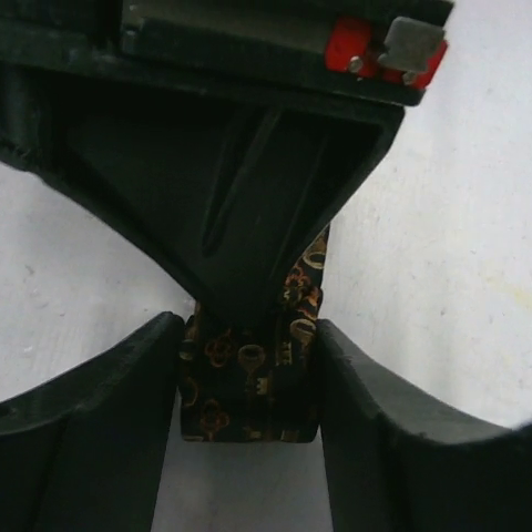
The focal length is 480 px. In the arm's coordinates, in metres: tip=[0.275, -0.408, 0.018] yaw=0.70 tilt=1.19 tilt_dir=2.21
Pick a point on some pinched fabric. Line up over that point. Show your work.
Pinched fabric: at (245, 377)
Spot straight below the gripper: (244, 326)
Gap right in the picture ≈ 0.000 m
Gap up in the picture ≈ -0.016 m
Picture right, in the arm's axes = (cos(yaw), sin(yaw)) = (cos(0.70), sin(0.70)) = (0.765, 0.644)
Picture up, in the arm's axes = (-sin(yaw), cos(yaw)) = (-0.644, 0.765)
Move = gap right × picture right + gap up × picture up = 0.000 × (0.765, 0.644) + (-0.016) × (-0.644, 0.765) = (0.010, -0.012) m
New position = tip + move = (0.275, -0.408) + (0.010, -0.012) = (0.285, -0.420) m
Distance to move = √(0.010² + (-0.012)²) = 0.016 m
Lined up before the move (within 0.02 m)? 0.016 < 0.02, so yes
